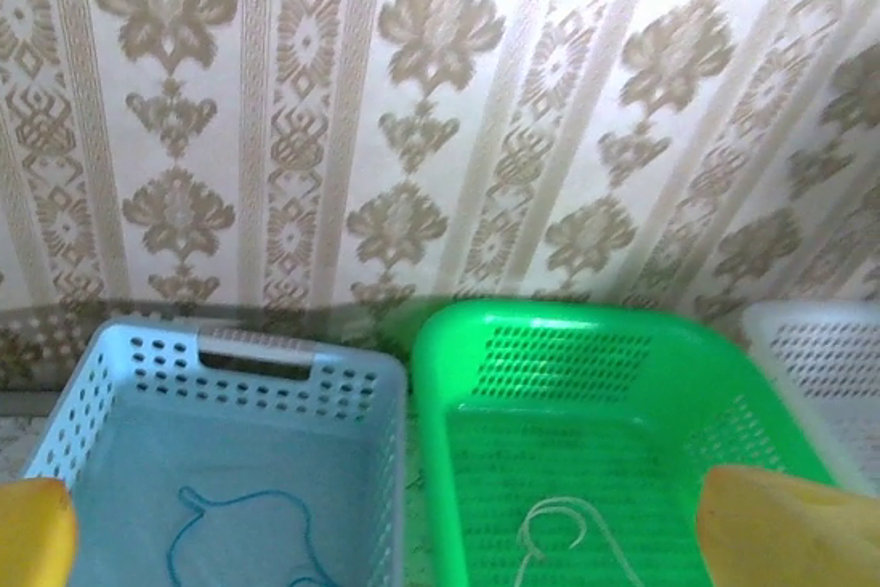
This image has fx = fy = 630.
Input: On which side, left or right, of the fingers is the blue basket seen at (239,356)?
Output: My answer: left.
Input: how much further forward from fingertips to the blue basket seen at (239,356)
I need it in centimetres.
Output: Estimated 29.6 centimetres.
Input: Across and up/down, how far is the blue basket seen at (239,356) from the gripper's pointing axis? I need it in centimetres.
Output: Go 9.5 centimetres to the left and 16.7 centimetres down.
